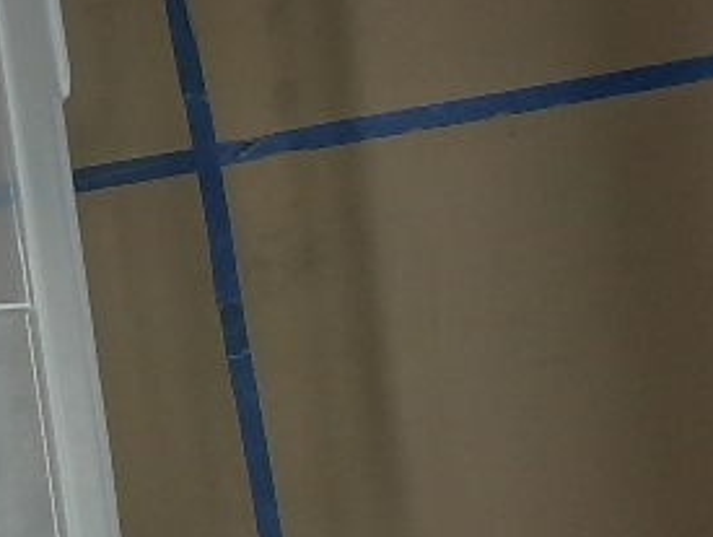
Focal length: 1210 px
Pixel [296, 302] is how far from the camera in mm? Around 507 mm.
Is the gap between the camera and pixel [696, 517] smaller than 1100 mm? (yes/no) Yes.
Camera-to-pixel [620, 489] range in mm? Around 540 mm.
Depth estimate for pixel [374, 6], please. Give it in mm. Around 495 mm.
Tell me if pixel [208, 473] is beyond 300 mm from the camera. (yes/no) Yes.
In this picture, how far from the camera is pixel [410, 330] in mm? Around 517 mm.
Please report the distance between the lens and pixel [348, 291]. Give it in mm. Around 510 mm.
